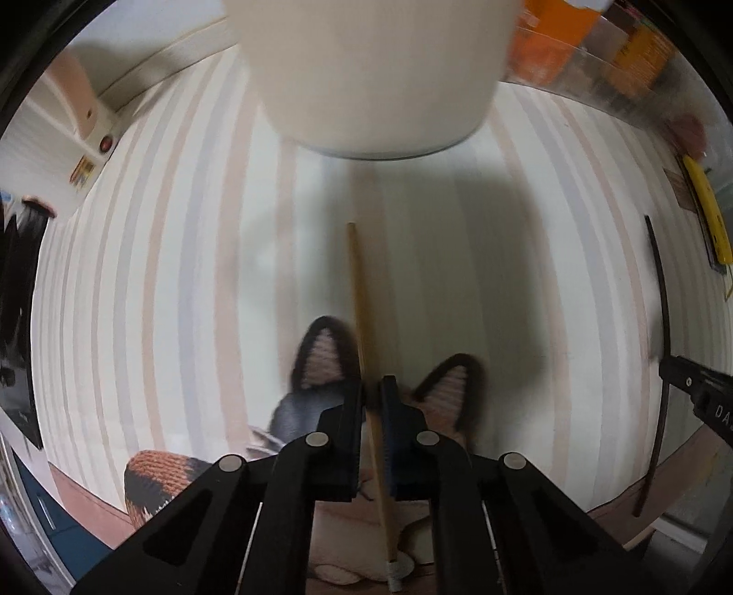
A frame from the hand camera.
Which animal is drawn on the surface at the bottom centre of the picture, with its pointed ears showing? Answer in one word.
Cat
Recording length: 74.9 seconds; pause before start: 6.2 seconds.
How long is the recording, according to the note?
The recording is 74.9 seconds long.
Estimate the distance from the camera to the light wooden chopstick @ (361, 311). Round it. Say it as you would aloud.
Five inches
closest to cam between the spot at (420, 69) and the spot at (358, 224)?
The spot at (420, 69)
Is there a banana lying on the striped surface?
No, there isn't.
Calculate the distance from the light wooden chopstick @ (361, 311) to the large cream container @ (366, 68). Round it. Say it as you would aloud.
Four inches
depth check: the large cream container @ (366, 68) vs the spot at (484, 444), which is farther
The spot at (484, 444)
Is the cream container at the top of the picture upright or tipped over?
Upright
